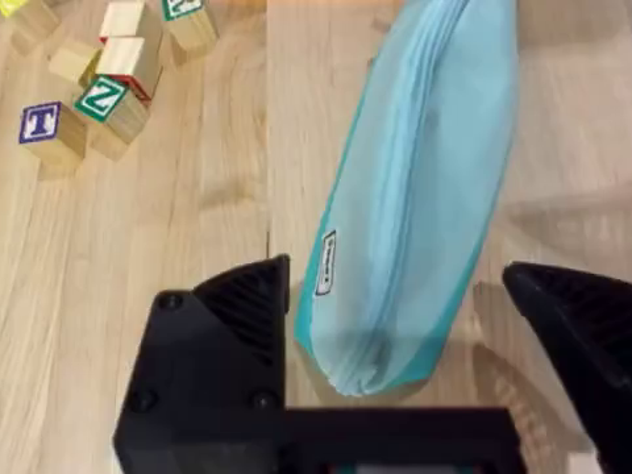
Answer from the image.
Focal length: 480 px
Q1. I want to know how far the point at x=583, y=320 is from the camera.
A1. approx. 15.8 centimeters

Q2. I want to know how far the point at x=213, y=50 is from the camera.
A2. approx. 34.8 centimeters

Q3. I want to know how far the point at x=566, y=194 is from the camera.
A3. approx. 27.7 centimeters

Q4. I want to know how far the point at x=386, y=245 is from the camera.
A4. approx. 19.5 centimeters

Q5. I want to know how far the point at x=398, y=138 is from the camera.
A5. approx. 21.3 centimeters

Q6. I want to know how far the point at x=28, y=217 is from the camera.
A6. approx. 32.6 centimeters

